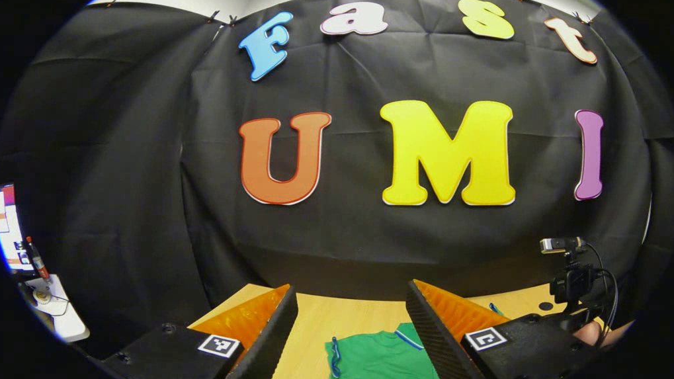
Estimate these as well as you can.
I want to know how far pixel (337, 113) is from the camera. Use inches. Digits only. 19.0
With pixel (373, 205) as zero, what's the depth of pixel (235, 215), in inches? Digits only. 4.1
Pixel (203, 178) or pixel (474, 46): which one is nearer the camera? pixel (474, 46)
From this vantage point, how far off is pixel (354, 247), in inches? Digits only. 20.1
How far off is pixel (249, 163) from whoever took this picture, in inches? Digits only. 22.0
Determine the distance from pixel (235, 215) to pixel (354, 247). Use inches. Digits only. 14.6
